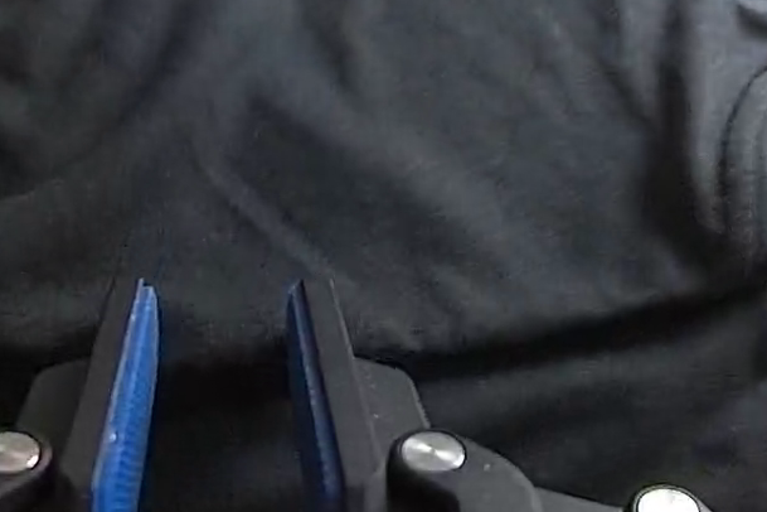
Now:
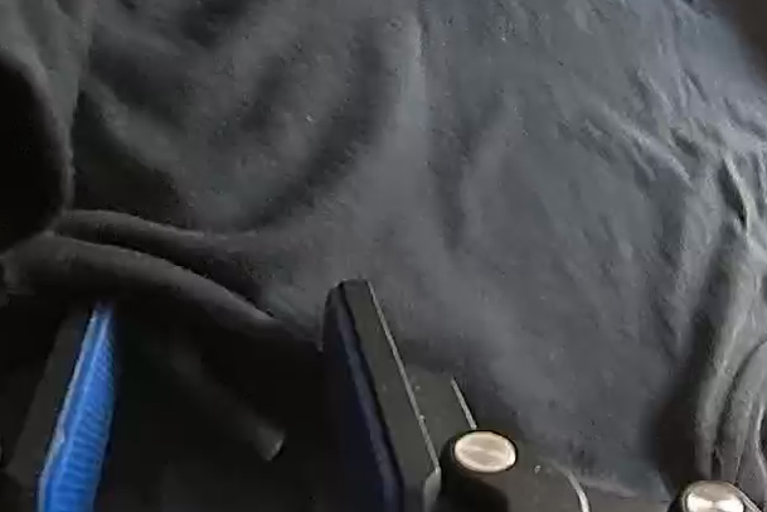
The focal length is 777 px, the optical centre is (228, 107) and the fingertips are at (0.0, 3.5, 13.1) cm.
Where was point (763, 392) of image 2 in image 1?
out of view
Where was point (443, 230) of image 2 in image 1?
[332, 77]
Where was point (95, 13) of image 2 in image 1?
out of view
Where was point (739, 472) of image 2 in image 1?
[759, 210]
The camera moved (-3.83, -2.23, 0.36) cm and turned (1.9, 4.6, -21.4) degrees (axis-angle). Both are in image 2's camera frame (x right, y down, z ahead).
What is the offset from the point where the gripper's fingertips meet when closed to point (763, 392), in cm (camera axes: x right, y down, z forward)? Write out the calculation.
In image 1: out of view, so can't triangulate
Depth by eye: about 17.4 cm
Right of the camera: about 15.5 cm
Down from the camera: about 8.3 cm
From the fingertips = (right, down, depth) - fingertips = (15.5, 8.3, 17.4) - (0.0, 3.5, 13.1) = (15.5, 4.8, 4.3) cm
Between the fingers? no
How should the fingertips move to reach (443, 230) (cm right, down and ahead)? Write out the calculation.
In image 1: (332, 77)
Lens distortion: small
With the camera's turn undone = (332, 77) rotated by (-1.9, -4.6, 21.4) degrees = (269, 131)
Parallax in x = 269 - 443 = -174 px
Pixels from centre = 269 - 228 = 41 px
Depth = (focal length * move right - pixels from centre * move ahead) / parallax = (777 * (-3.83) - 41 * 0.36) / (-174) = (-2975.91 - 14.76) / (-174) = -2990.67 / (-174) = 17.2 cm
Right of the camera: about 4.9 cm
Down from the camera: about 2.8 cm
From the fingertips = (right, down, depth) - fingertips = (4.9, 2.8, 17.2) - (0.0, 3.5, 13.1) = (4.9, -0.7, 4.1) cm
Between the fingers? no
